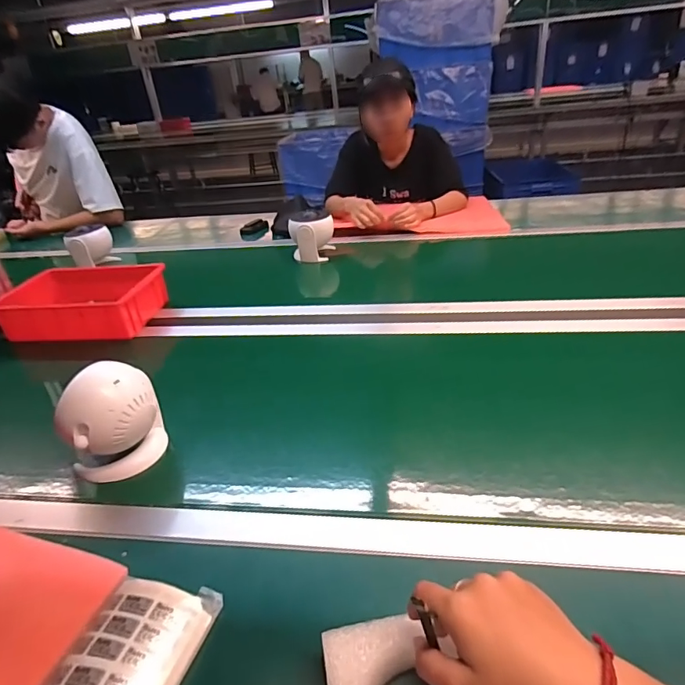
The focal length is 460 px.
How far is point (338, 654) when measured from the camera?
0.356 metres

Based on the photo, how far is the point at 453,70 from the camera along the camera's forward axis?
83.03 inches

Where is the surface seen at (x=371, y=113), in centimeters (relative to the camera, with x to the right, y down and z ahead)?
(8.6, -69.0, 139.0)

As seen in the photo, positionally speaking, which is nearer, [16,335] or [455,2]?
[16,335]

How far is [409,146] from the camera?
4.854 ft

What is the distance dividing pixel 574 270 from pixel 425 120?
4.075ft

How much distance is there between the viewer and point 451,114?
7.248ft

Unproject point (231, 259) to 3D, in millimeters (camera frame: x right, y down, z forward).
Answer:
(-313, -235, 1303)

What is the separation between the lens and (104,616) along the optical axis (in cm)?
41.5

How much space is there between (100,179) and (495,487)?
170.8cm

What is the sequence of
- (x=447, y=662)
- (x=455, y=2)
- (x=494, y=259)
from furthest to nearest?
1. (x=455, y=2)
2. (x=494, y=259)
3. (x=447, y=662)

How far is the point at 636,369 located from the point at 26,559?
1.198 m

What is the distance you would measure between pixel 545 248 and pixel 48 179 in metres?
1.746

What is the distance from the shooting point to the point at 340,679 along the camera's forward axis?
342 mm

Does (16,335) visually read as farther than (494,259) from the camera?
No

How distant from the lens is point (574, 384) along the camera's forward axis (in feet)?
3.658

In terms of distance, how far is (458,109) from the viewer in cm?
219.2

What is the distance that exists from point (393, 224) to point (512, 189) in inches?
62.96

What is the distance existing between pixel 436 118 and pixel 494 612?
2.351 metres

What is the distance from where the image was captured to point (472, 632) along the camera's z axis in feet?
0.919

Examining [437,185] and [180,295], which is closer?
[180,295]

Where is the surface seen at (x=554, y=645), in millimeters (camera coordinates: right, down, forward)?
(122, 174, 265)

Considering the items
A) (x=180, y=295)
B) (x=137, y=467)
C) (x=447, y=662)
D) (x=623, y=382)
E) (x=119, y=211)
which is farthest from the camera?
(x=119, y=211)
